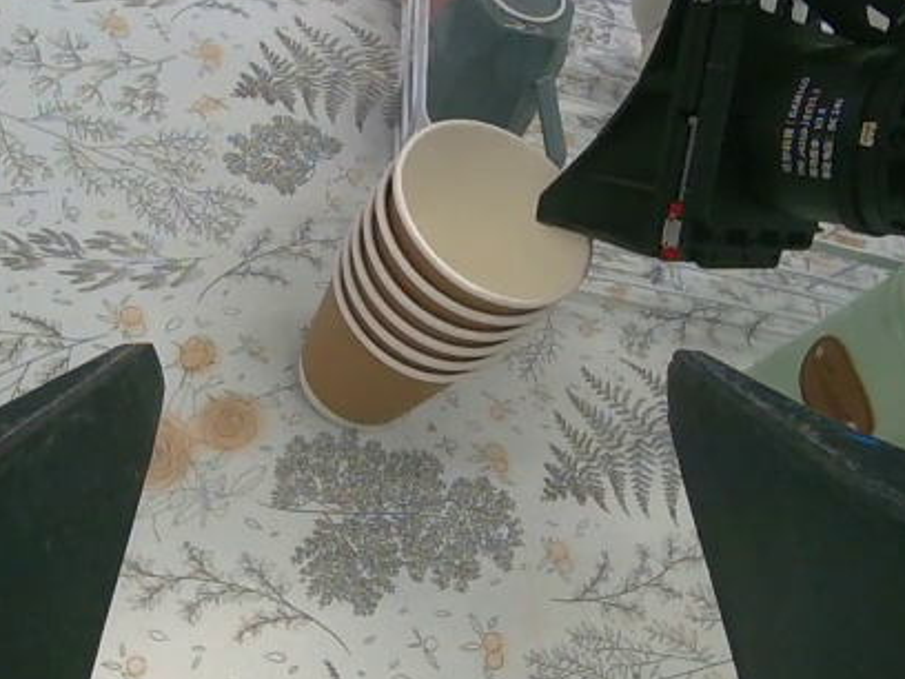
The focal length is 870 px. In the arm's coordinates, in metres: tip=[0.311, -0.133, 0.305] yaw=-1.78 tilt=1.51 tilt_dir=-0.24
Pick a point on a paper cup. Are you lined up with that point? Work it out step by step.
Paper cup: at (469, 185)
Spot straight below the gripper: (175, 675)
Gap right in the picture ≈ 0.068 m
Gap up in the picture ≈ 0.158 m
Picture right, in the arm's axes = (cos(yaw), sin(yaw)) = (cos(-1.78), sin(-1.78)) = (-0.208, -0.978)
Picture up, in the arm's axes = (-sin(yaw), cos(yaw)) = (0.978, -0.208)
Move = gap right · picture right + gap up · picture up = 0.068 · (-0.208, -0.978) + 0.158 · (0.978, -0.208) = (0.140, -0.099) m
Goal = tip + move = (0.311, -0.133) + (0.140, -0.099) = (0.451, -0.232) m
Distance to move = √(0.140² + (-0.099)²) = 0.171 m
Lined up (within 0.02 m)? 0.171 ≥ 0.02, so no
